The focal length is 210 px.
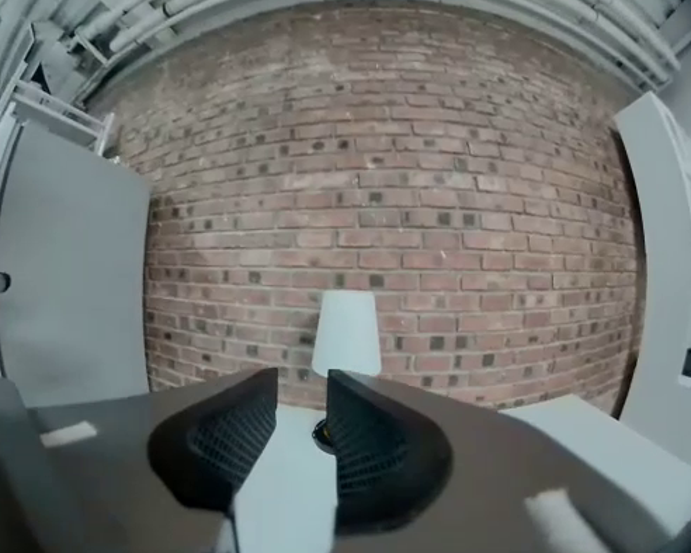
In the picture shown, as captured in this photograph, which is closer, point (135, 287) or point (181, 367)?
point (135, 287)

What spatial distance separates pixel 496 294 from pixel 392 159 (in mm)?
492

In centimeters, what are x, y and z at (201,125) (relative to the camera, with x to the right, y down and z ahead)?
(-52.9, -58.6, 58.7)

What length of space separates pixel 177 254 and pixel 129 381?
1.585 feet

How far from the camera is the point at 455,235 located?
1.908 feet

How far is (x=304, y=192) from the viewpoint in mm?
587

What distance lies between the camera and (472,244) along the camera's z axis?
58.1cm

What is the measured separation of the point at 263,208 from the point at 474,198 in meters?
0.627

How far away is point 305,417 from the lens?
1.773 feet

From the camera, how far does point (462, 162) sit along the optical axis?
575 millimetres

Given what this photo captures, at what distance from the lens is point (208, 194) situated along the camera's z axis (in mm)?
592

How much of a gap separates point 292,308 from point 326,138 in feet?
1.726

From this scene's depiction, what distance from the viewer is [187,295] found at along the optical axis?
59.9 cm

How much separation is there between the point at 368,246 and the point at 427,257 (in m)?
0.166

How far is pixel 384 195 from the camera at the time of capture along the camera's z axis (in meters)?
0.583

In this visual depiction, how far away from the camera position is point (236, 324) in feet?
1.959

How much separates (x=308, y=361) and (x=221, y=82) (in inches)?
44.08

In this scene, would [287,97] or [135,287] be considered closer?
[135,287]

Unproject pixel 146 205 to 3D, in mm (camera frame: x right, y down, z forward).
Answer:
(-682, -248, 522)

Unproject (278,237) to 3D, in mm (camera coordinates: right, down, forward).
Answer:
(-192, -113, 590)
